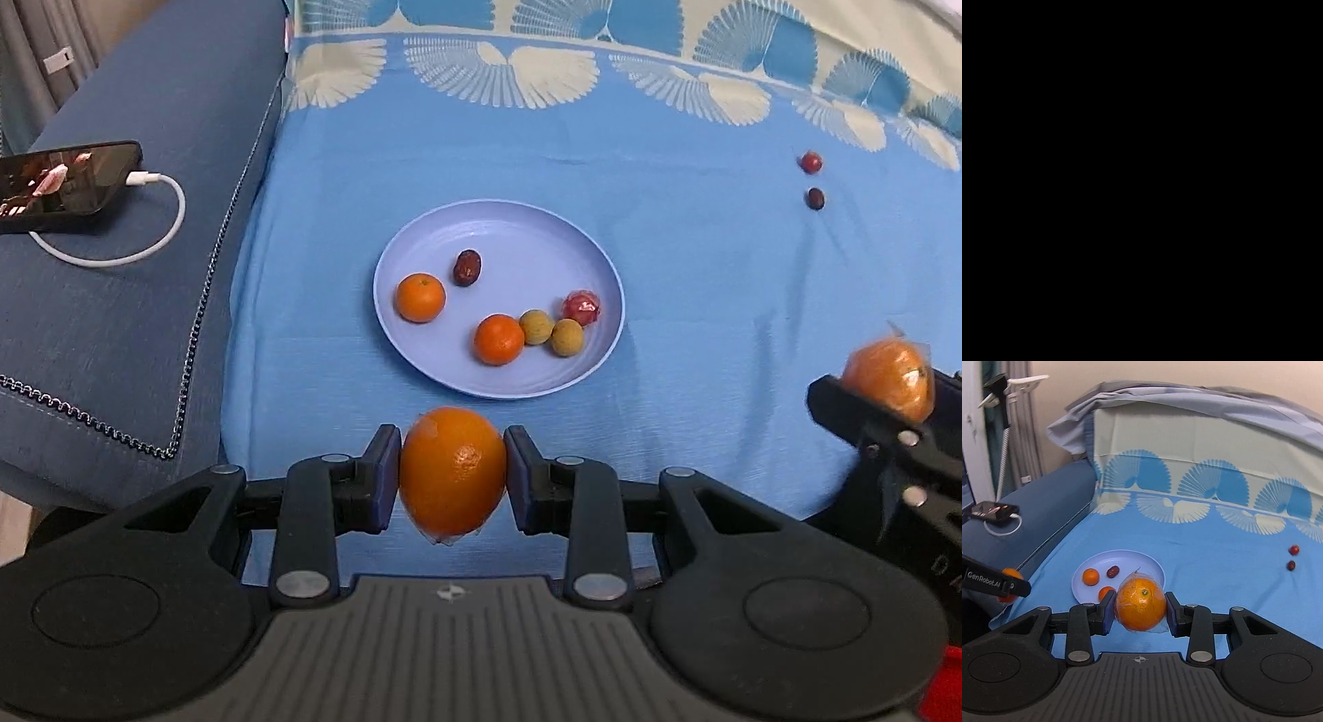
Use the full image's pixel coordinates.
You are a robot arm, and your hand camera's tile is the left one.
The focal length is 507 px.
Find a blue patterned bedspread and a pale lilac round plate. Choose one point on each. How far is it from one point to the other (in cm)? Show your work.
Blue patterned bedspread: pixel (673, 268), depth ~ 45.3 cm
Pale lilac round plate: pixel (516, 221), depth ~ 46.3 cm
Gap in the image plane ~ 15.8 cm
Depth gap = 46.3 - 45.3 = 1.0 cm
Distance = sqrt(gap in the image plane**2 + depth gap**2) = sqrt(15.8**2 + 1.0**2) = 15.8 cm
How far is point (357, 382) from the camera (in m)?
0.374
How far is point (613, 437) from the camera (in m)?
0.351
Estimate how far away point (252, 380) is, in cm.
35.9
